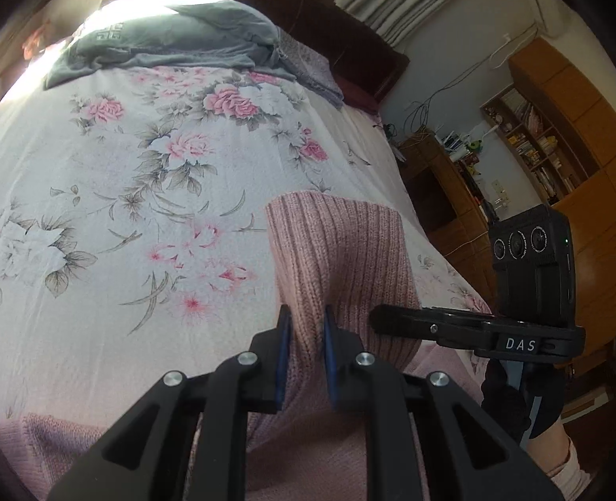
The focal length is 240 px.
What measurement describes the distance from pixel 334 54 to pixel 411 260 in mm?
1244

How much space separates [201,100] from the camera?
451 mm

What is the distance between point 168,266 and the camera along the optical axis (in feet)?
0.833

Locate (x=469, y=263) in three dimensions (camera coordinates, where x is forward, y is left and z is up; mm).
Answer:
(1572, -1245, -99)

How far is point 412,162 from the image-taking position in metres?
1.963

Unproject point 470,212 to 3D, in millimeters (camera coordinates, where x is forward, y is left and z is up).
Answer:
(1572, -1268, 298)

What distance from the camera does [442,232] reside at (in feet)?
5.828

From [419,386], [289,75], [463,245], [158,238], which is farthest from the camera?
[463,245]

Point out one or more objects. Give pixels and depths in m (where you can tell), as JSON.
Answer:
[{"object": "grey garment", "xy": [166, 38]}, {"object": "pink ribbed knit sweater", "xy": [336, 252], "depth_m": 0.128}, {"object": "floral bedsheet", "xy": [126, 184], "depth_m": 0.286}]

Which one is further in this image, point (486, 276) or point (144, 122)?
point (486, 276)

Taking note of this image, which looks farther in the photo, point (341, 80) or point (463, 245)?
point (463, 245)

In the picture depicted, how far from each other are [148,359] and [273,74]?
2.689ft

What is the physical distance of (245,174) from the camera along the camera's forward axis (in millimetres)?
419

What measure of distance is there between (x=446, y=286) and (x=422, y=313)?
0.409 meters

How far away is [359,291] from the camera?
0.142 metres

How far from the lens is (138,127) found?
1.121 ft

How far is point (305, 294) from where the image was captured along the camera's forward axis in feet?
0.356

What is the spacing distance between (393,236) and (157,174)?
36.9cm
